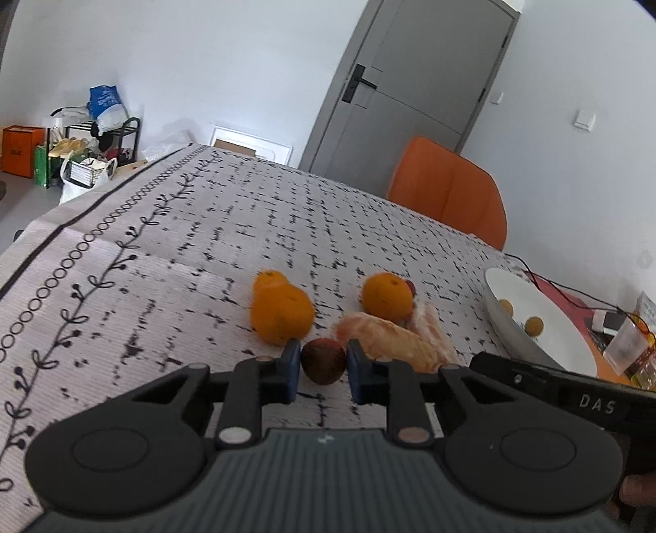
<question>Would you say the orange chair seen at <449, 193> sits under 70 cm away from the camera? (Y/N)</question>
<answer>N.</answer>
<question>how much deeper in the frame is the black-and-white patterned cloth seen at <246, 230> than the peeled pomelo segment seen at <390, 342>
In cm, please.</question>
<answer>8.8 cm.</answer>
<question>I'm trying to figure out if the surface at <537, 178> or the small dark red-brown fruit seen at <324, 361> is closer to the camera. Which?</question>
<answer>The small dark red-brown fruit seen at <324, 361>.</answer>
